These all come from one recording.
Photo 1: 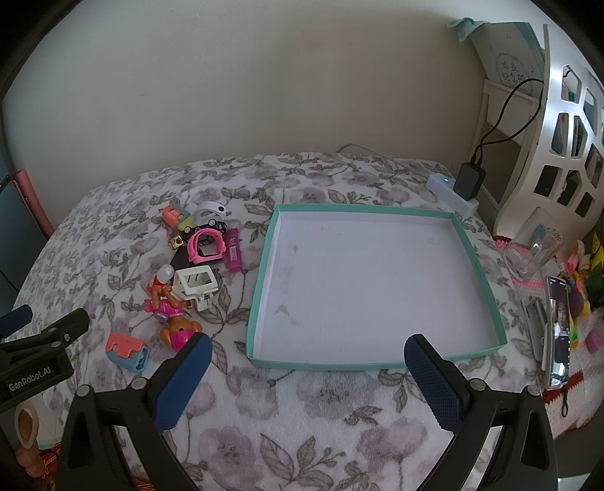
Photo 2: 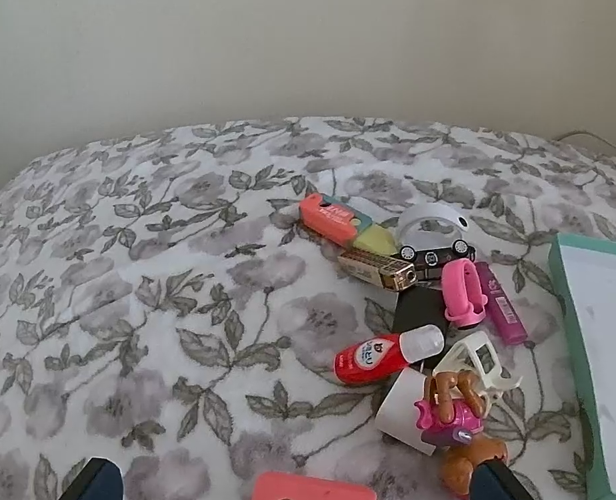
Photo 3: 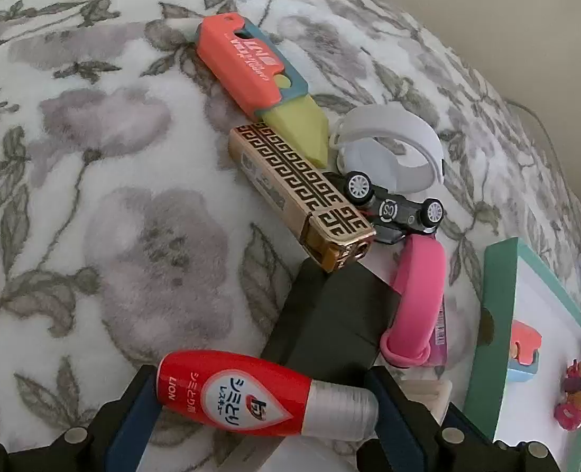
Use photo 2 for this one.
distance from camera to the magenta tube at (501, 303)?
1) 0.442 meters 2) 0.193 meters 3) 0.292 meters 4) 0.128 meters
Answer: 3) 0.292 meters
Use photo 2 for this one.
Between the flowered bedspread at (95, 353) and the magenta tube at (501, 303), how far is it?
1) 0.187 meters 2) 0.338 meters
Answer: 2) 0.338 meters
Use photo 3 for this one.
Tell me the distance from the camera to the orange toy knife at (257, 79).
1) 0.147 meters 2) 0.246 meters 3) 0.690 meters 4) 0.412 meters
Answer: 1) 0.147 meters
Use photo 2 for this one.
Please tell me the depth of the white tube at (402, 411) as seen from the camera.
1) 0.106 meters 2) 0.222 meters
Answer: 2) 0.222 meters
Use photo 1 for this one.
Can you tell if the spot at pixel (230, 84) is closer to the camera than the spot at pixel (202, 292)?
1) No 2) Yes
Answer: 1) No
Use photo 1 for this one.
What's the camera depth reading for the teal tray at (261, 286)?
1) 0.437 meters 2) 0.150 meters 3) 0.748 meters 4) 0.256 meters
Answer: 4) 0.256 meters
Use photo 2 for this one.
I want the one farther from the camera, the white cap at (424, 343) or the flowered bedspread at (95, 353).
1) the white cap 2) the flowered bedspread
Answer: 2) the flowered bedspread
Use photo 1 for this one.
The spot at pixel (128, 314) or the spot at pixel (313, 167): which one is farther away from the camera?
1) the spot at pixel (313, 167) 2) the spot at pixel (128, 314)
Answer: 1) the spot at pixel (313, 167)
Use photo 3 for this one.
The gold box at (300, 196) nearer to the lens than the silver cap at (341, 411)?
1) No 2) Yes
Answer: 1) No
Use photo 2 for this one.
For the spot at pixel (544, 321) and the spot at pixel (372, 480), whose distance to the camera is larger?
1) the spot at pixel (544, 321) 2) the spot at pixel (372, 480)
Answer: 1) the spot at pixel (544, 321)
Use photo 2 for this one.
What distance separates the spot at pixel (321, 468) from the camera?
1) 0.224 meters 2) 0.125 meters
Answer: 1) 0.224 meters
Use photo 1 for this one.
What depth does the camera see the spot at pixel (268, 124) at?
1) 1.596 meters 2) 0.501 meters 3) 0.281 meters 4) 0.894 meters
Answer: 2) 0.501 meters
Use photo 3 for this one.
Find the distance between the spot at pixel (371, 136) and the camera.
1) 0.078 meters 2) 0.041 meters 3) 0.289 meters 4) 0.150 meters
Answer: 4) 0.150 meters
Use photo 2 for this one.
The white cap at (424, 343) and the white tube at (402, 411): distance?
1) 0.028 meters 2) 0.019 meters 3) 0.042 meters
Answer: 3) 0.042 meters
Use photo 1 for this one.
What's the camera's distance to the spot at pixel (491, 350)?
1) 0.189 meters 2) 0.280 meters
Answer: 1) 0.189 meters
